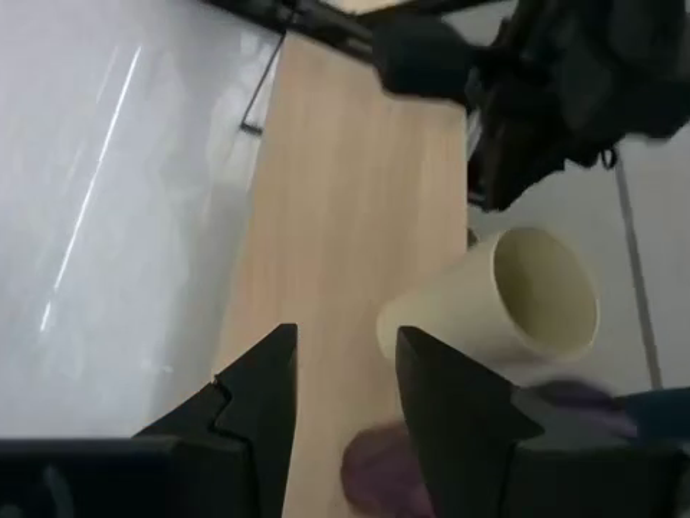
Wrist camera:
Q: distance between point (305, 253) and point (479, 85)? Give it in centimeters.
About 16.5 centimetres
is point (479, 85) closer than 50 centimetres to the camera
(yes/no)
Yes
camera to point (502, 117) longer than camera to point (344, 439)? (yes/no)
No
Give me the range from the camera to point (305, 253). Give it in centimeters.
About 34.7 centimetres
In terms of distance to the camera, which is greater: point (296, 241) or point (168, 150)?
Point (168, 150)
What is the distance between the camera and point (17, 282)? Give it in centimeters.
About 37.7 centimetres
